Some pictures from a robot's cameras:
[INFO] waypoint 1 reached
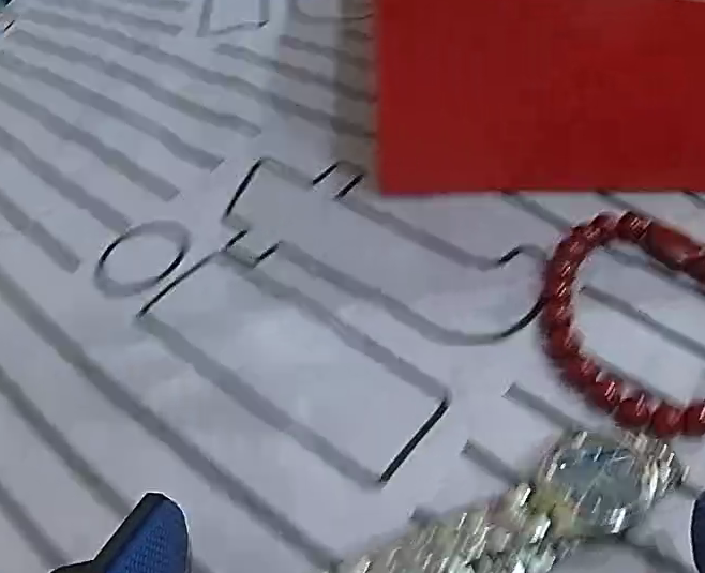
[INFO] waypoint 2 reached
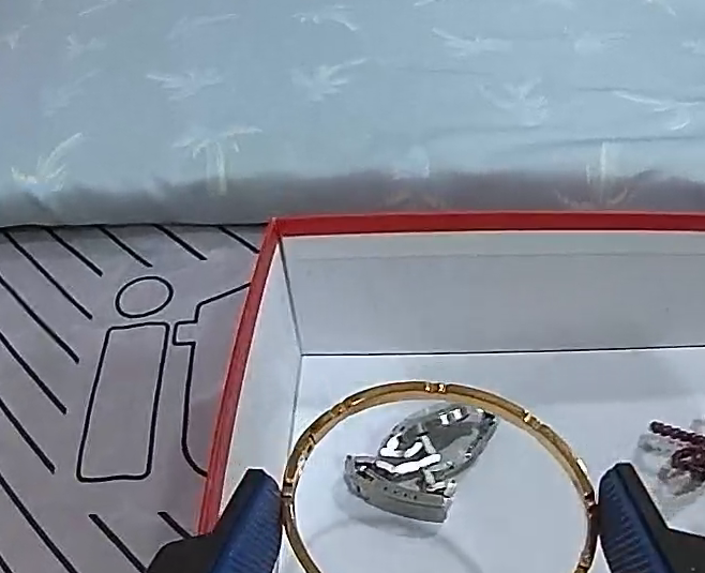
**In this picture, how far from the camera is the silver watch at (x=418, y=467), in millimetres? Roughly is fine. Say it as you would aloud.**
Two hundred millimetres

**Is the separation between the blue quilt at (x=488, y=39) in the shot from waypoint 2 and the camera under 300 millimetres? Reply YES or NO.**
NO

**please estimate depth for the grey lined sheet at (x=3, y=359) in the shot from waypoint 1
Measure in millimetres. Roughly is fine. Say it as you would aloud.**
One hundred fifty-five millimetres

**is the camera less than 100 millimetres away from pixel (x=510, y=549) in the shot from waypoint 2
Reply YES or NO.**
NO

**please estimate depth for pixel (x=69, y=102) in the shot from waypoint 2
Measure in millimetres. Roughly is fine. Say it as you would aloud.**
Three hundred fifty millimetres

